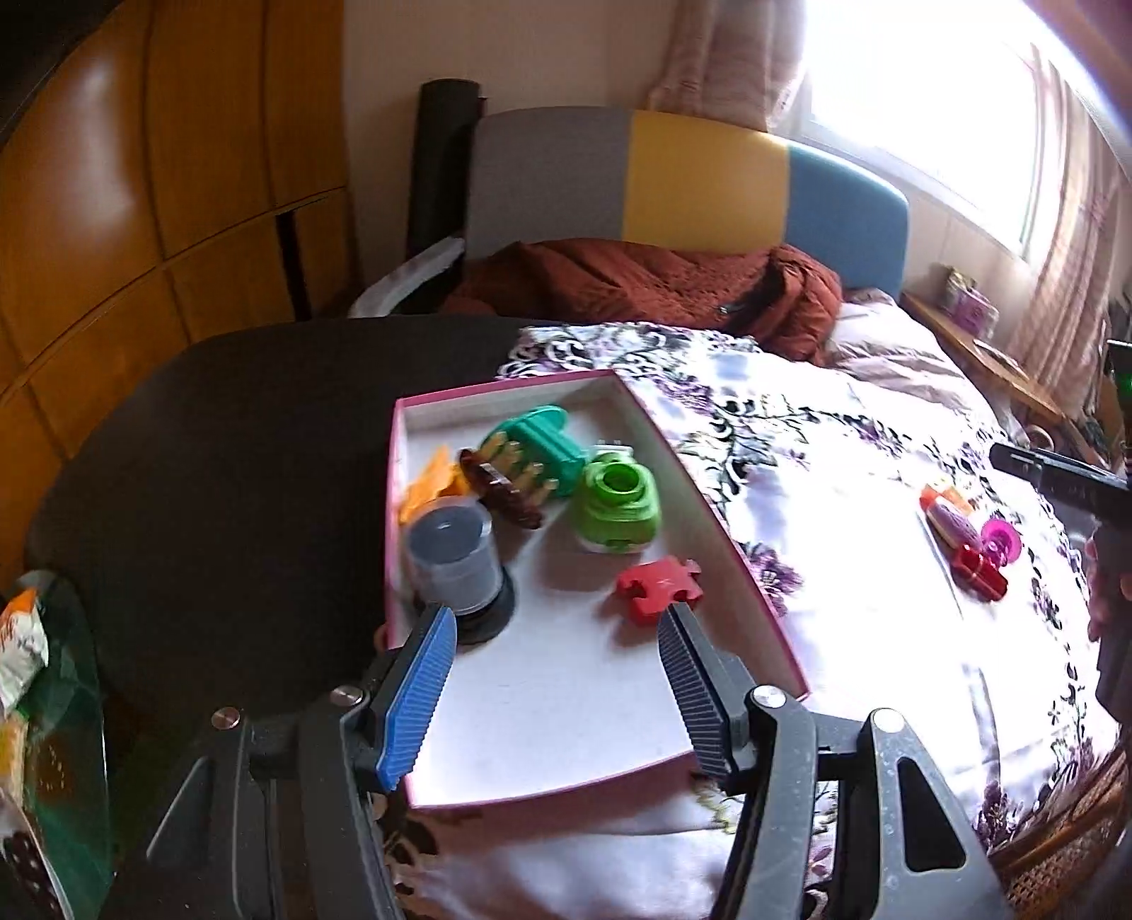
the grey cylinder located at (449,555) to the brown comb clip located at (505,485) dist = 0.059 m.
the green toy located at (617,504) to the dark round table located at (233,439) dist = 0.384 m.
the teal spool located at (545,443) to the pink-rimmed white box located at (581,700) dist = 0.161 m.
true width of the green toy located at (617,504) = 0.052 m.
